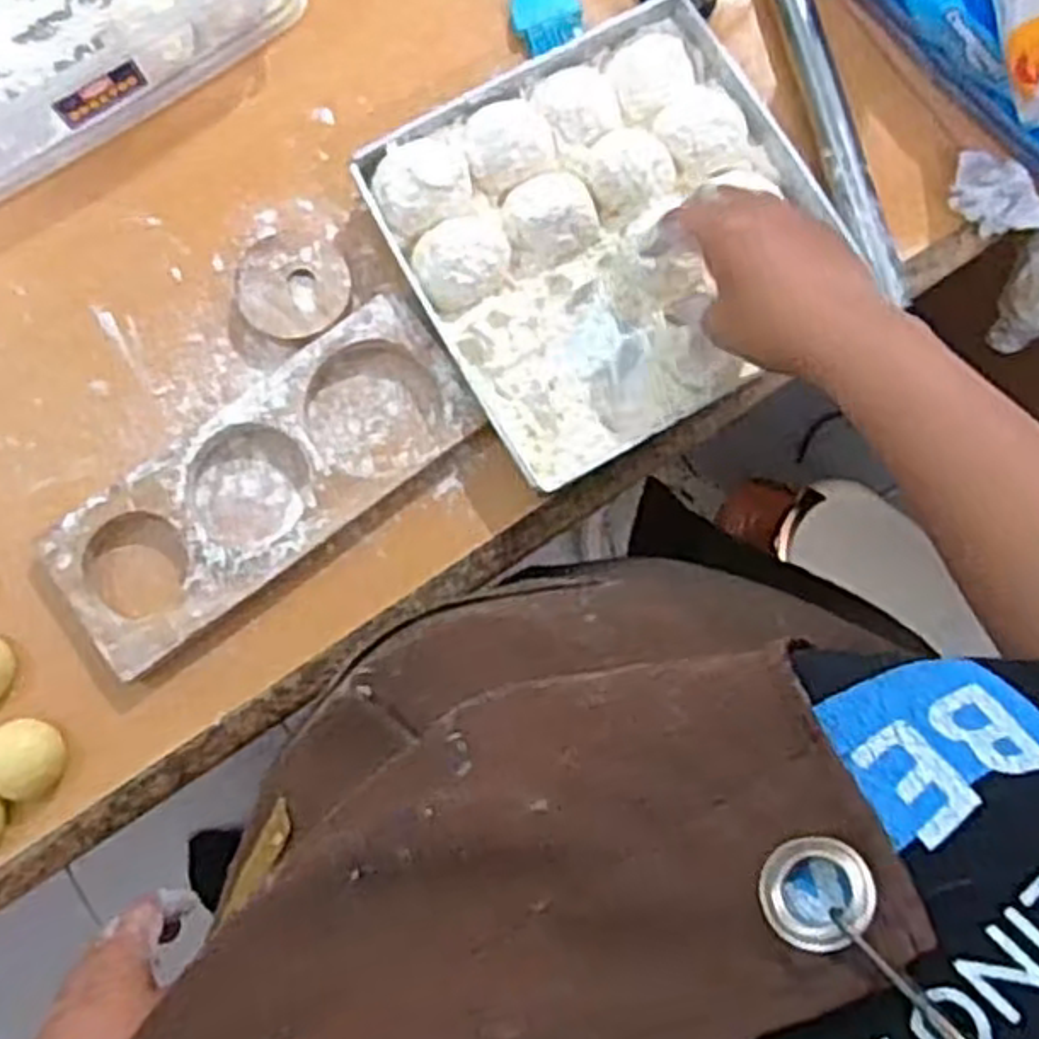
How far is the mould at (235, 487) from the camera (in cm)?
60.1
